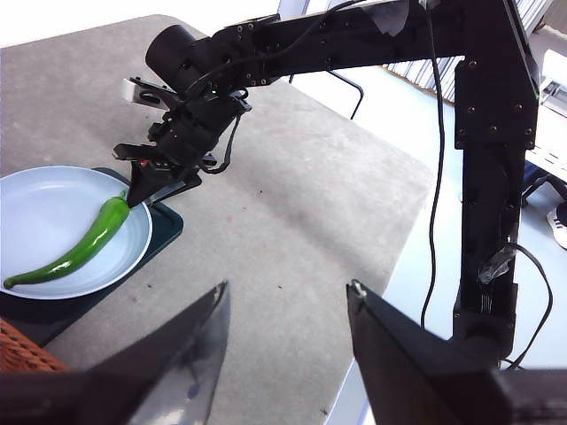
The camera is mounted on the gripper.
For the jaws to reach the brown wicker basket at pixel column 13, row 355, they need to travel twenty-five centimetres to the left, seventeen centimetres down and nineteen centimetres forward.
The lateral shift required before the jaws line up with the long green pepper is twenty-five centimetres to the left.
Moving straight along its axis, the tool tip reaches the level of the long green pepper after thirty-two centimetres.
